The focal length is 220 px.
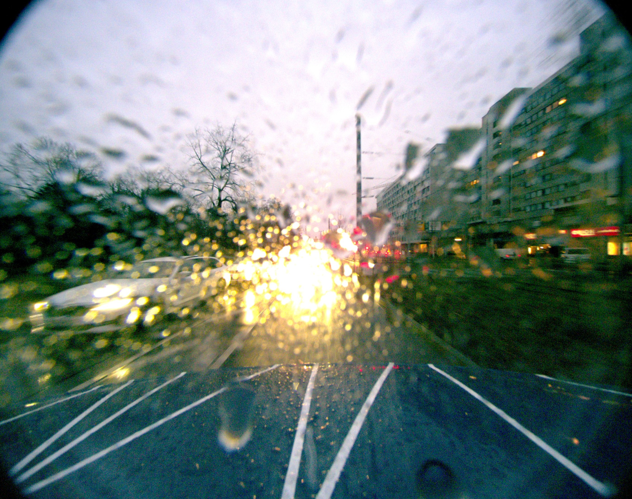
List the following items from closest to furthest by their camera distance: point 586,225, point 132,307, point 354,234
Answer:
point 132,307 → point 354,234 → point 586,225

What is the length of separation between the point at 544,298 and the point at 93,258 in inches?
1256

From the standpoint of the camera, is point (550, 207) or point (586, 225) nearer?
point (586, 225)

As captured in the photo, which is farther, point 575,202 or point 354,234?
point 575,202

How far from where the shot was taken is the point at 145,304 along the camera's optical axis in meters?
4.52

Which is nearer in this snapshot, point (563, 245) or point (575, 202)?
point (563, 245)

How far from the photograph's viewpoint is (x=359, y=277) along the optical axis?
471 inches

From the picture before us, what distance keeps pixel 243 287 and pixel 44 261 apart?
2234cm

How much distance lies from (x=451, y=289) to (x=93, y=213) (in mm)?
35091

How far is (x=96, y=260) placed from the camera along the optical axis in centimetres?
2161

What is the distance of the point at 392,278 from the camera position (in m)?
11.9

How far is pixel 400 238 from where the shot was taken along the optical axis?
40.5 m

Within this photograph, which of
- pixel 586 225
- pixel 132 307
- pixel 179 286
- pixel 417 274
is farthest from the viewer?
pixel 586 225

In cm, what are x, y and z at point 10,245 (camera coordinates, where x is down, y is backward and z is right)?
(-53, -1841, -2544)

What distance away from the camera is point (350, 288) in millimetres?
9843

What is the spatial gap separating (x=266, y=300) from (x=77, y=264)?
20.6 metres

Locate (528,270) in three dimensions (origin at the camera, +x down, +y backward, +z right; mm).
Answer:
(1425, -17343, 16537)

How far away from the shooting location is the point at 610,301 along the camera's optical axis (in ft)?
23.9

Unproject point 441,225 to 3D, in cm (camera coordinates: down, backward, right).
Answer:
(-512, -4328, 2427)

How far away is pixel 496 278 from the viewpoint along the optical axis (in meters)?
12.6

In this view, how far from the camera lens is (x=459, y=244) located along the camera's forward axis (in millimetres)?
67443

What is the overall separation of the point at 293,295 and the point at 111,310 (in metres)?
3.90

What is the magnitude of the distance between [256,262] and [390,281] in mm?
7492
